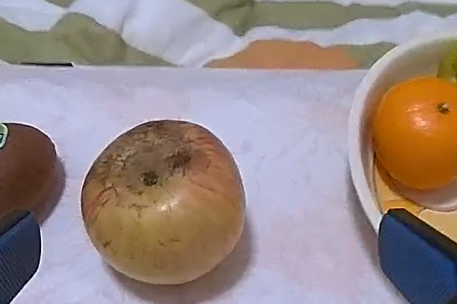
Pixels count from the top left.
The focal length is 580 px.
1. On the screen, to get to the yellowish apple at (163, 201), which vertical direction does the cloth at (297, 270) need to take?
up
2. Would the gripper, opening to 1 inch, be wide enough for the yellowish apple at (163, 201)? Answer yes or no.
no
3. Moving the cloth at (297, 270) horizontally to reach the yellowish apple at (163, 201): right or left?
left
